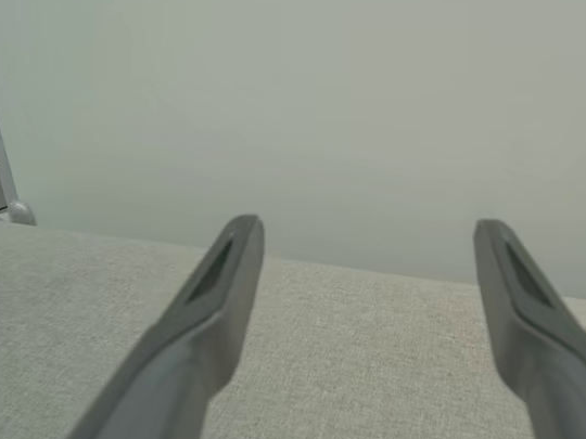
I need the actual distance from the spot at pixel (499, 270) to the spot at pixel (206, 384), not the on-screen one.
2 in.
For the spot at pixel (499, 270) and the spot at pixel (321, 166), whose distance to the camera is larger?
The spot at pixel (321, 166).
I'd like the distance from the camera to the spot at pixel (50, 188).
34 in.
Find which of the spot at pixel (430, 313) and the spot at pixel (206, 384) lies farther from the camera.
The spot at pixel (430, 313).
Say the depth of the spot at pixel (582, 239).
23 in.
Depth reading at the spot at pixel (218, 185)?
29 in.
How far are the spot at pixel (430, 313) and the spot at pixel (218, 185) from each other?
16 in.
